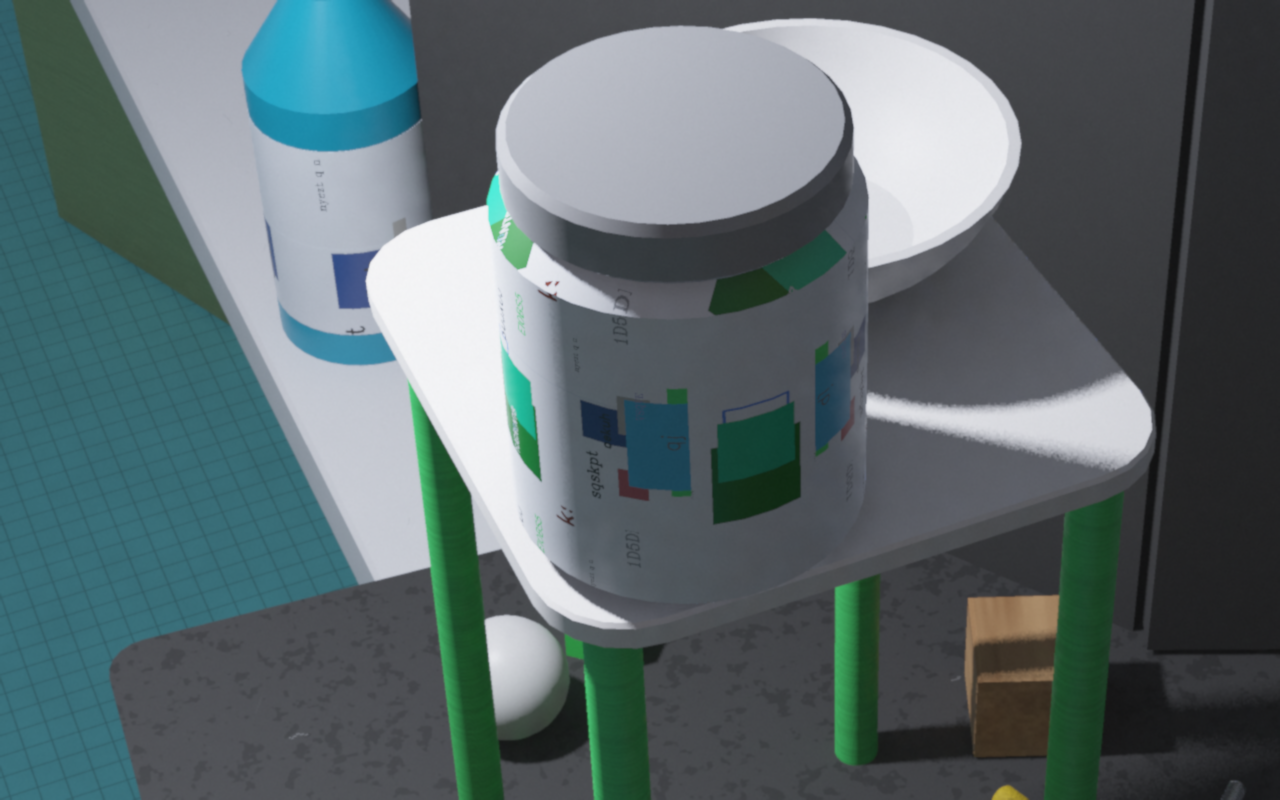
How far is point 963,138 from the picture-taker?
740 millimetres

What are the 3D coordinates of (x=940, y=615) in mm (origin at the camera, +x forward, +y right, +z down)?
(977, 101, 72)

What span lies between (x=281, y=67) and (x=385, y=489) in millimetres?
153

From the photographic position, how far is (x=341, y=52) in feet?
3.324

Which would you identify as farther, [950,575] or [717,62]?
[950,575]

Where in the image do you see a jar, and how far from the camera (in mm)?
[682, 312], 585 mm

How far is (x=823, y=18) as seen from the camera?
890 millimetres

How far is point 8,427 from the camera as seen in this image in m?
2.305

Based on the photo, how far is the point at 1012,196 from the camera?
887 mm

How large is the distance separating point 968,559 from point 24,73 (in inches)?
73.00

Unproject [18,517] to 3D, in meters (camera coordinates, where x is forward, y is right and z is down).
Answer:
(2.225, -0.475, 0.090)

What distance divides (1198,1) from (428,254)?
0.230m

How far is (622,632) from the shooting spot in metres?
0.643

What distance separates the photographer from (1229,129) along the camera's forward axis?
820mm

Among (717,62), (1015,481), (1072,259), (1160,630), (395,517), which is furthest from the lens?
(395,517)

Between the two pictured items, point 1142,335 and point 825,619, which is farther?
point 825,619

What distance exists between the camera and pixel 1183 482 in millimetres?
908

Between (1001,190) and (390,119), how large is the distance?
1.221 ft
